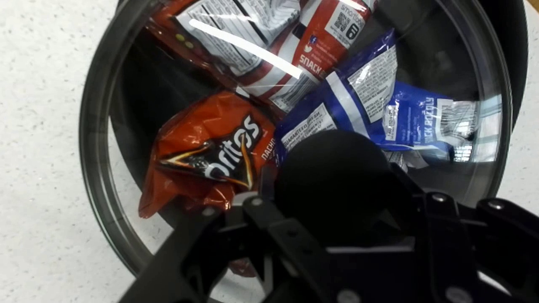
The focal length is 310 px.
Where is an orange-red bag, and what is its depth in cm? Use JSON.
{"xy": [212, 150], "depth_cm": 20.7}
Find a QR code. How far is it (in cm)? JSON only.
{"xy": [343, 20], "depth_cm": 21.7}
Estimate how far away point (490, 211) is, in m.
0.113
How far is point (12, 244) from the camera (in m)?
0.276
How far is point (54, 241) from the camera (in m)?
0.279
